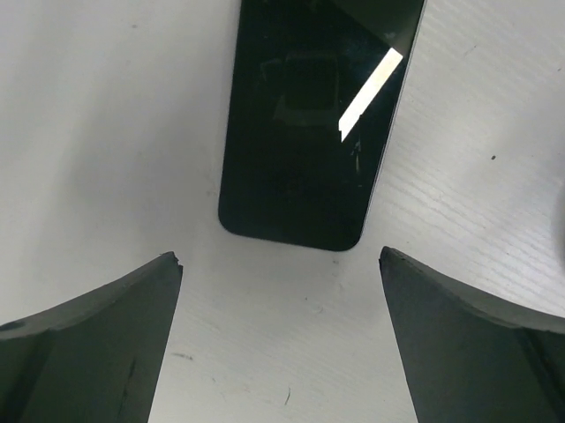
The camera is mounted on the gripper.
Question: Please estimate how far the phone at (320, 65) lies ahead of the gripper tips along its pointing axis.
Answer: 0.058 meters

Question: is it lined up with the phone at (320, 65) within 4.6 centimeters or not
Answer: no

